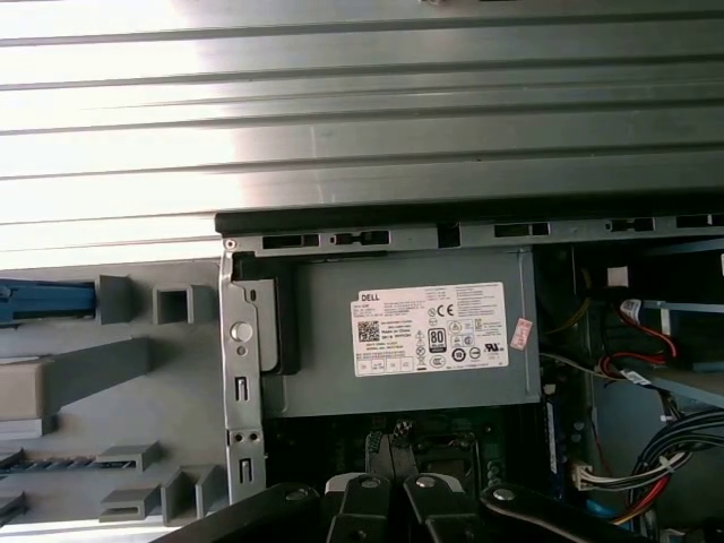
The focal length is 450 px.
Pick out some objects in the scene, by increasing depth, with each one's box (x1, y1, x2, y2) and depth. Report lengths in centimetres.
- black cable bundle: [621, 410, 724, 519]; 30.9 cm
- red wire: [632, 475, 671, 511]; 31.2 cm
- red wire: [598, 352, 665, 378]; 33.6 cm
- white cable connector: [571, 460, 593, 491]; 34.0 cm

